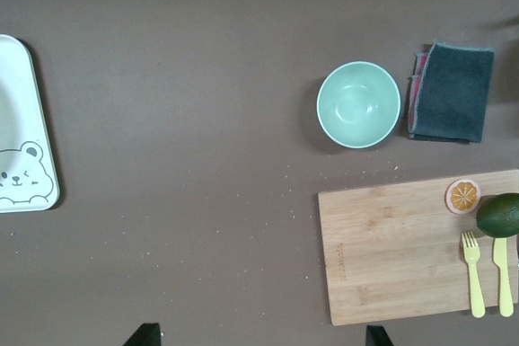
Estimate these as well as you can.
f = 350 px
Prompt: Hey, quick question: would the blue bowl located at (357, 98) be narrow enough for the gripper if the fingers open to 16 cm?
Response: yes

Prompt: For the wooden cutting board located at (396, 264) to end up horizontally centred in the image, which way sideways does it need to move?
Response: left

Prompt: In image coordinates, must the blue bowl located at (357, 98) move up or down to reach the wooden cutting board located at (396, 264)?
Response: down

